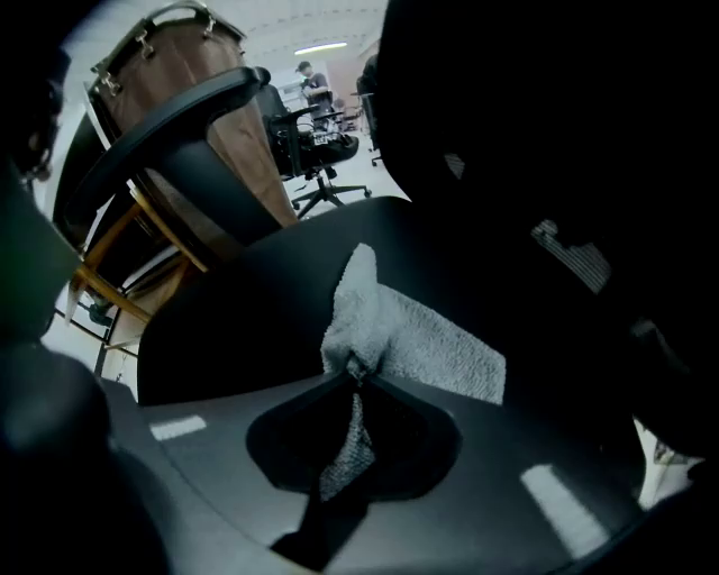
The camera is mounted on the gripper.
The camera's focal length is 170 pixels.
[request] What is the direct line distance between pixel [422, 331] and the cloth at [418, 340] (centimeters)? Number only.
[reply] 0.8
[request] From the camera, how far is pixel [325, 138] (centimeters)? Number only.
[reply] 71.7
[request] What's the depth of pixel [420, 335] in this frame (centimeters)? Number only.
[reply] 12.5
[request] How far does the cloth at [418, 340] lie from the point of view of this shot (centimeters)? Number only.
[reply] 12.3
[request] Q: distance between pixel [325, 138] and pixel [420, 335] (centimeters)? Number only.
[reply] 103.4
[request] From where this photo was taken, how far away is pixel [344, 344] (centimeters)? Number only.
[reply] 10.6
